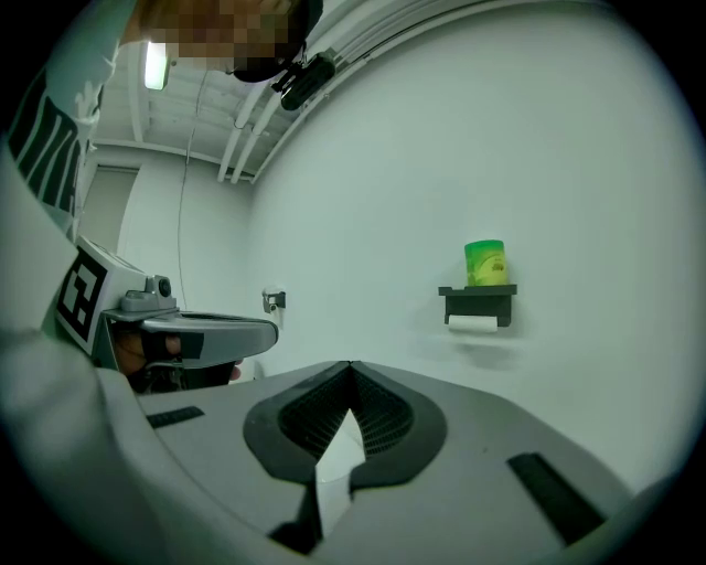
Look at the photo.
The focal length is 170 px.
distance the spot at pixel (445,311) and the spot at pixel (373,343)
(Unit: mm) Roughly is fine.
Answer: 271
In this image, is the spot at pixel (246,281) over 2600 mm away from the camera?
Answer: No
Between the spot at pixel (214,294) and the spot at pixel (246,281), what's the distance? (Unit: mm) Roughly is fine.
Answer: 461
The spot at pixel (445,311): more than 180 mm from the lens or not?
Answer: Yes
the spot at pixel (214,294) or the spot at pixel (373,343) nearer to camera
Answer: spot at pixel (373,343)
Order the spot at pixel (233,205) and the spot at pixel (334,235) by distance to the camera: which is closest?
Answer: spot at pixel (334,235)
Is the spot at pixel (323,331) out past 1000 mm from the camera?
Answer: No
